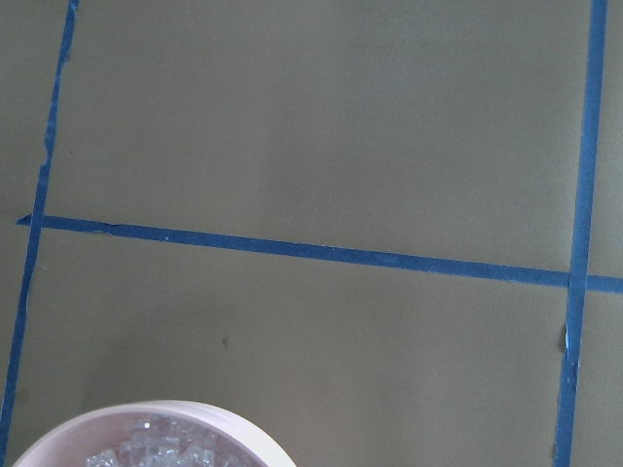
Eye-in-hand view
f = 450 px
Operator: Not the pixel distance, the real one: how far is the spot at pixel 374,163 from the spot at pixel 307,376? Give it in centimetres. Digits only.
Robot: 15.8
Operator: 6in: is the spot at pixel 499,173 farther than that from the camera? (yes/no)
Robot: yes
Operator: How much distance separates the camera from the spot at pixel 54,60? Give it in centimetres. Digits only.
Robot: 37.0
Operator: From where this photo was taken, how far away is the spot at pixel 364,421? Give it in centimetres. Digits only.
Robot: 30.9
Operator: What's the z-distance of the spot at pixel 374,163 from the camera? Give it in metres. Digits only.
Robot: 0.322
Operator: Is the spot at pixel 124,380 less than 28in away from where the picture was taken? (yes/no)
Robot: yes
